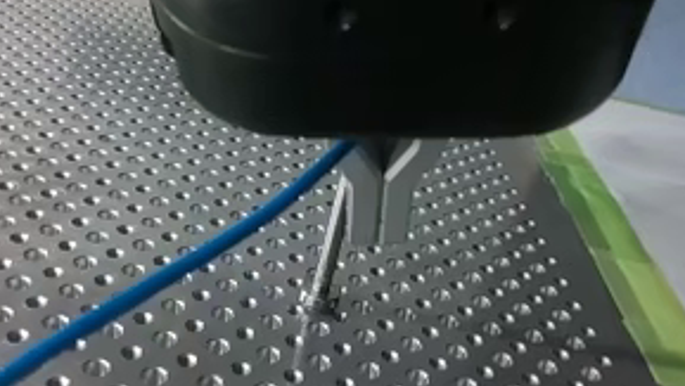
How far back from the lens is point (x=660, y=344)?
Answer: I'd estimate 34.8 cm.
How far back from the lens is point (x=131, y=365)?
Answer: I'd estimate 25.5 cm.
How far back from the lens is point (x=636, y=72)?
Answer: I'd estimate 82.4 cm.
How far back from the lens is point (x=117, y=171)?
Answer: I'd estimate 37.4 cm.
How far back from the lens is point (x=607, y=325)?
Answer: I'd estimate 35.1 cm.
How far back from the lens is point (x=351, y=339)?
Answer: I'd estimate 29.6 cm.
